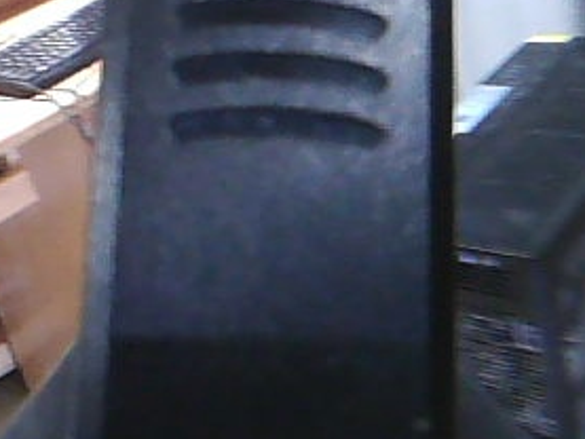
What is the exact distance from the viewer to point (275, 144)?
0.098m

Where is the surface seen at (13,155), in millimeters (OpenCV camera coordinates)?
(-334, -77, 1235)

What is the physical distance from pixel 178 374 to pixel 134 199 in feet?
0.054

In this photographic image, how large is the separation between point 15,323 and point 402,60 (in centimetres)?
175.3

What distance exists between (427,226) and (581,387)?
1064mm

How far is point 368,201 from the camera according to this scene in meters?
0.097

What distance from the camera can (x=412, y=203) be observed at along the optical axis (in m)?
0.097

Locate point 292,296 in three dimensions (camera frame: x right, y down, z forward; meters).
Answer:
(0.000, 0.007, 0.094)

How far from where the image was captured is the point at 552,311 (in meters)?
1.040

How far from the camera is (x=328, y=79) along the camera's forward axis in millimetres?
100

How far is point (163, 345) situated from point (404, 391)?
0.071 ft

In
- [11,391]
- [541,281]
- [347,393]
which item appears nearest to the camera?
[347,393]

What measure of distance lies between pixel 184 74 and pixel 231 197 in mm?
13

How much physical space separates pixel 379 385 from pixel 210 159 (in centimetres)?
2.6

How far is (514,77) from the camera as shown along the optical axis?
1336mm

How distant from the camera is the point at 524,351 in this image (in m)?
1.068

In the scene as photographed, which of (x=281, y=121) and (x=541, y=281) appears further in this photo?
(x=541, y=281)

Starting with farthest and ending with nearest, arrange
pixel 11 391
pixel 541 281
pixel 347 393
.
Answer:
pixel 11 391 → pixel 541 281 → pixel 347 393

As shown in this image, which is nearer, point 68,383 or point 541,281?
point 68,383

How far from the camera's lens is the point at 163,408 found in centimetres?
9.2

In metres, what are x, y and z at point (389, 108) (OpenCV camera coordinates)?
(0.009, -0.011, 0.100)

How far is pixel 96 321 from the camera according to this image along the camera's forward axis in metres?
0.093

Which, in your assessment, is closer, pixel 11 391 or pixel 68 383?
pixel 68 383
